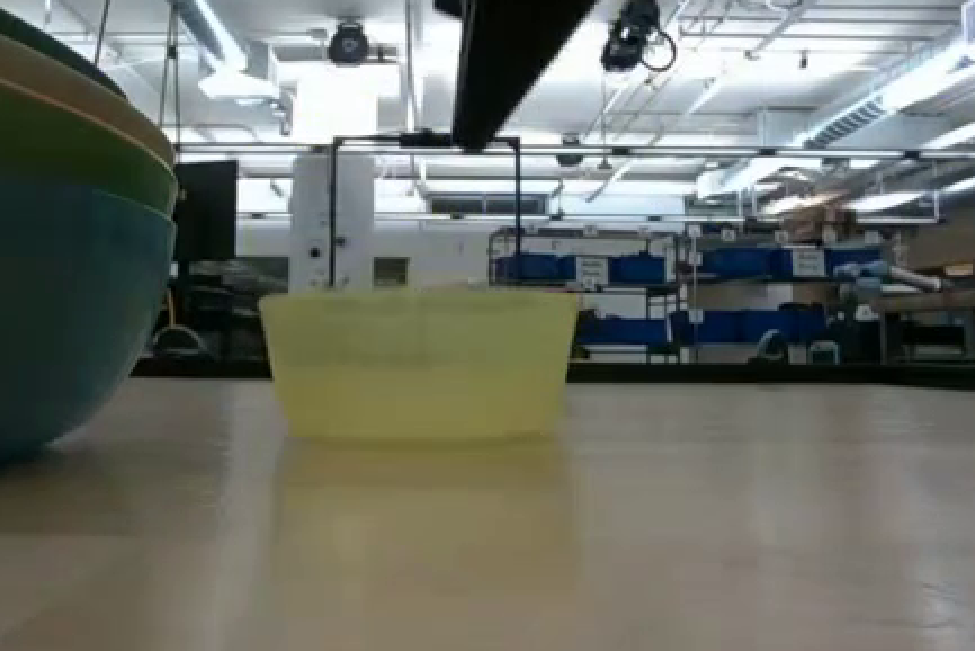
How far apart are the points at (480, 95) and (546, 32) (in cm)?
2.7
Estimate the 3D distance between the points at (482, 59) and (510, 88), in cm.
1.2
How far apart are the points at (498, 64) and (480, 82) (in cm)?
0.8
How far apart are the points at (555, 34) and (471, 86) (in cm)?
2.9
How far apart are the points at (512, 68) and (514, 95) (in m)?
0.008
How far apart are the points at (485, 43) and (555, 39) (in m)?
0.021
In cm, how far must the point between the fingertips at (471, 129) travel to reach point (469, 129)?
0.7
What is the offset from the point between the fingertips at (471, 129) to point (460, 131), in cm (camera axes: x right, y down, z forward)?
-0.3, 0.0, 0.6
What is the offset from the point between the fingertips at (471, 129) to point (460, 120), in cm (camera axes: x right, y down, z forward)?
-0.3, -0.4, 0.7
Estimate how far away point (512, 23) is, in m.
0.219
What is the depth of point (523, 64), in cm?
22.1
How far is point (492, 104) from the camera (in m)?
0.223
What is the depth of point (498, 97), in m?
0.223
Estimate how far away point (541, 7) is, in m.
0.219
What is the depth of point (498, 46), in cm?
22.0
